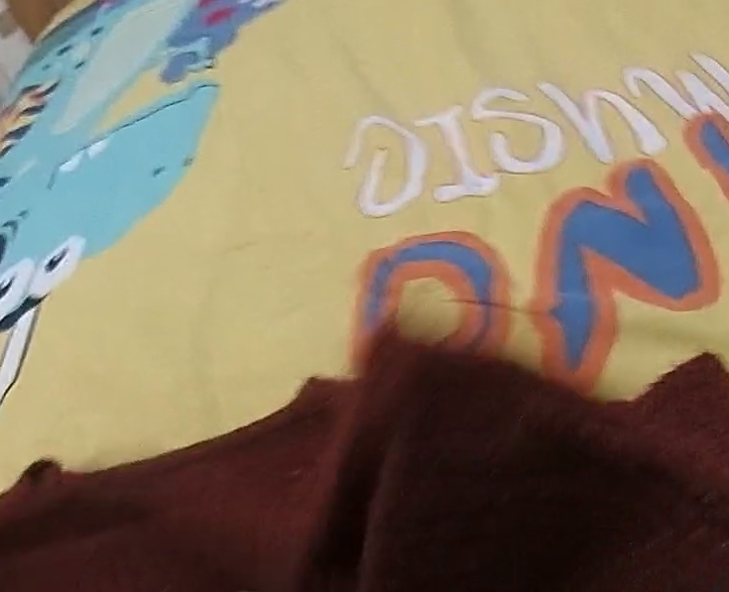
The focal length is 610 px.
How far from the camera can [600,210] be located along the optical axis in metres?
0.295

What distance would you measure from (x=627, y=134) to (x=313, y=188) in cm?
20.0

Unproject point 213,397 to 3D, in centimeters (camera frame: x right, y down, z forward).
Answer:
(-7.8, 4.9, 30.7)

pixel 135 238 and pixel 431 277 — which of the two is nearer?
pixel 431 277

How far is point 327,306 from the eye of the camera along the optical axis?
0.317 meters

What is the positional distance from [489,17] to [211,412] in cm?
43.5

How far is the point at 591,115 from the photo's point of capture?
360 mm

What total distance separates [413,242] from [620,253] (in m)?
0.109

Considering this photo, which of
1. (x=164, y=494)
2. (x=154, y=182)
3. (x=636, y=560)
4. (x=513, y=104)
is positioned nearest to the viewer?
(x=636, y=560)

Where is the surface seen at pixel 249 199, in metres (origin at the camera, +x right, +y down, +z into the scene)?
(-0.083, -0.070, 0.430)

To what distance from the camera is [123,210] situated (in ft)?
1.705

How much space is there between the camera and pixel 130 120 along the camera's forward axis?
708mm

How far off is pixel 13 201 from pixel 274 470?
2.233 feet

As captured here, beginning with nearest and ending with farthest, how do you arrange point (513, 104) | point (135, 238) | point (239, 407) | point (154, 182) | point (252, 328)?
point (239, 407), point (252, 328), point (513, 104), point (135, 238), point (154, 182)

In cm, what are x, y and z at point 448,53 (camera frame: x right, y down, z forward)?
(6.2, -21.0, 49.1)

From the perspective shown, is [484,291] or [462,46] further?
[462,46]

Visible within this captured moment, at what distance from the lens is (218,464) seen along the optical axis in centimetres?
26.4

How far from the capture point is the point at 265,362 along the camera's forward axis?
0.308m

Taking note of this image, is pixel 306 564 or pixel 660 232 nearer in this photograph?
pixel 306 564

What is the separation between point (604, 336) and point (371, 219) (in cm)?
16.1

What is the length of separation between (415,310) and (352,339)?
33mm

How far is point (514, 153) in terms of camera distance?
354mm

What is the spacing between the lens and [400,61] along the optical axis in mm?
509
